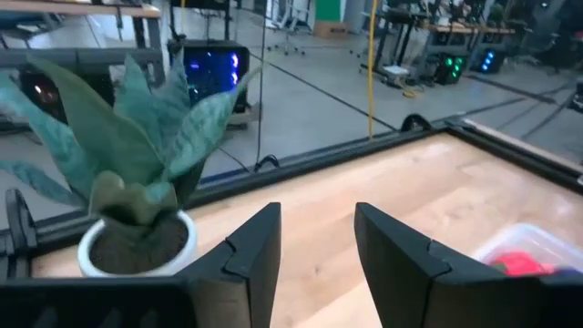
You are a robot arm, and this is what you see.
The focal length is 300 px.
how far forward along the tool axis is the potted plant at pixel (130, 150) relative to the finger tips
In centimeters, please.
9.2 centimeters
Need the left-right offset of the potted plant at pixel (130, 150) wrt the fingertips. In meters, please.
0.120 meters left
